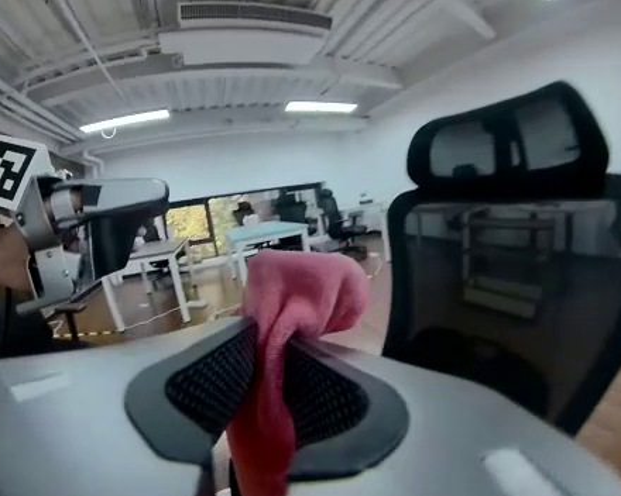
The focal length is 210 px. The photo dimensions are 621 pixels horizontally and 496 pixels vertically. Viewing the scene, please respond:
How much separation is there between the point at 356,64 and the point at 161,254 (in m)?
3.499

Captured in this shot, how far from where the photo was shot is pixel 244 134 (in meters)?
3.626

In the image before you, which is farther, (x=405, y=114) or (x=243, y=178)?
(x=243, y=178)

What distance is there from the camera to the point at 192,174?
3383mm

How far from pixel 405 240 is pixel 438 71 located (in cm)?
340.5

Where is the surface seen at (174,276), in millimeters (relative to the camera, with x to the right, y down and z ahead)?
(-1239, 303, 1722)

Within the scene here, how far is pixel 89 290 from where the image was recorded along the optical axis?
2347 mm

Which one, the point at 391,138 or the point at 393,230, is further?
the point at 391,138

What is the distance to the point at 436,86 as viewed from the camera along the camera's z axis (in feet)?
7.965

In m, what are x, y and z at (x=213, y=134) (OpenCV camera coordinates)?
(-1.574, -1.881, 2.962)

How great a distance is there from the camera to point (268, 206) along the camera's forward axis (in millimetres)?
4299

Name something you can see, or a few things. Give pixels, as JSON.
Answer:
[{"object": "cloth", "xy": [292, 300]}]

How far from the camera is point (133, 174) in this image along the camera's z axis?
9.411ft

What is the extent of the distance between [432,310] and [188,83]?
3499mm

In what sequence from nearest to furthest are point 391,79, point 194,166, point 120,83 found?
point 120,83
point 391,79
point 194,166

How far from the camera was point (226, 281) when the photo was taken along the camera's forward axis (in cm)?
292.9

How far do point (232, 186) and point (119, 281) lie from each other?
2785 mm

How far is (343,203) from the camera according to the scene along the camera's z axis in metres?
4.901
